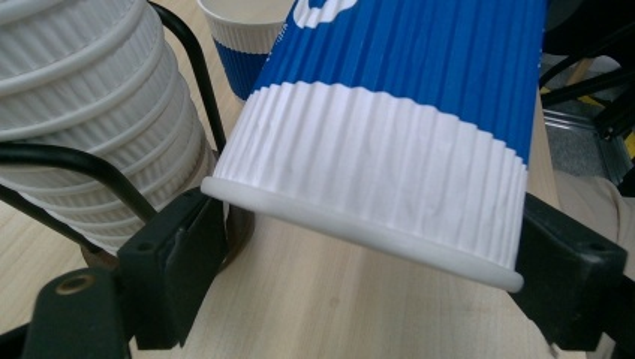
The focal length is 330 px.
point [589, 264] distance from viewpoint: 0.06 m
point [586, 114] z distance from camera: 1.28 m
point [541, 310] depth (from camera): 0.07 m
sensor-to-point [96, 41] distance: 0.09 m
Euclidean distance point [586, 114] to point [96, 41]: 1.65 m
